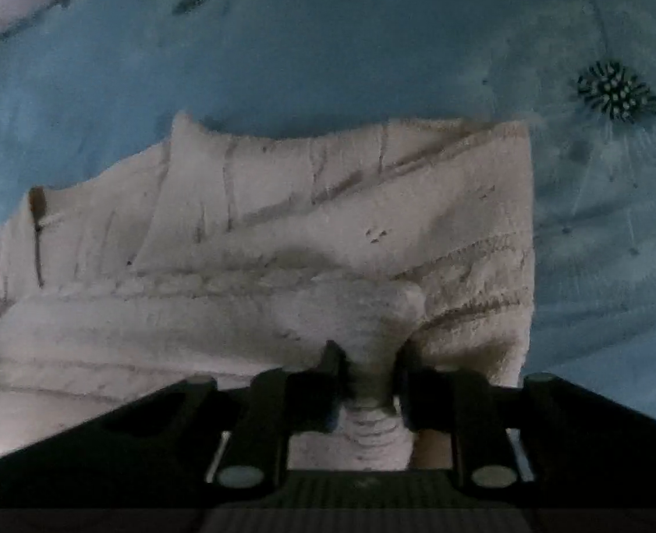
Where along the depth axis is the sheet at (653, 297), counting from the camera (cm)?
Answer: 13.6 centimeters
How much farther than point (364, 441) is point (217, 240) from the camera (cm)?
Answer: 5.4 centimeters
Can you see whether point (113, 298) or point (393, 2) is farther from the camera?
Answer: point (393, 2)
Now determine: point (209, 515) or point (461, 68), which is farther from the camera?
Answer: point (461, 68)
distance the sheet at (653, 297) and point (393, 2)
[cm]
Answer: 25.3 centimeters
